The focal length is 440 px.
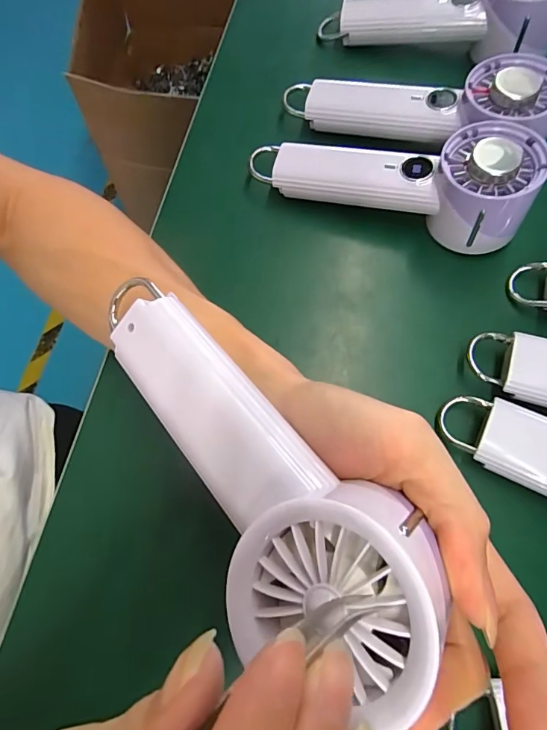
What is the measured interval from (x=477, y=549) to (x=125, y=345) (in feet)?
0.52

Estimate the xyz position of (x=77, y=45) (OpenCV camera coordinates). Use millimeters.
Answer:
(-508, -830, 1076)

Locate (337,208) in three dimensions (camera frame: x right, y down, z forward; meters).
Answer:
(0.049, -0.121, 0.328)

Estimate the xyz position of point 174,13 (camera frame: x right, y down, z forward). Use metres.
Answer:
(-0.241, -0.861, 1.013)

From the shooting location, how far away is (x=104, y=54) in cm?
110.8

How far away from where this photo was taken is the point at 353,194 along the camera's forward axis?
12.03 inches

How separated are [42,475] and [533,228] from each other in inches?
18.09

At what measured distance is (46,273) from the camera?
264 mm

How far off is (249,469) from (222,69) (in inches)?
15.92

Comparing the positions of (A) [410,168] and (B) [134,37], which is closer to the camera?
(A) [410,168]

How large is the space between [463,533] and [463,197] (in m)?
0.21

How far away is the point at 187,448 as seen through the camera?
0.584 ft

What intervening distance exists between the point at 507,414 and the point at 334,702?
20.2 cm

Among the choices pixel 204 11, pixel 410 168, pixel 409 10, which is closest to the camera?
pixel 410 168

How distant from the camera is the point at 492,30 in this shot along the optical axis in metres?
0.34

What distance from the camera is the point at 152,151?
86.6 centimetres

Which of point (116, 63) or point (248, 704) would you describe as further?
point (116, 63)

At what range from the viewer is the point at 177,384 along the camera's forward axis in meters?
0.18

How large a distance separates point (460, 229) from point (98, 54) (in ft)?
4.08

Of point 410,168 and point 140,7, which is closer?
point 410,168

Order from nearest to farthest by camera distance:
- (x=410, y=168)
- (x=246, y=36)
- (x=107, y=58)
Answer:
(x=410, y=168), (x=246, y=36), (x=107, y=58)

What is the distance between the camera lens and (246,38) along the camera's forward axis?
0.41 metres

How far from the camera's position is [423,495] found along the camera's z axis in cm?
15.3
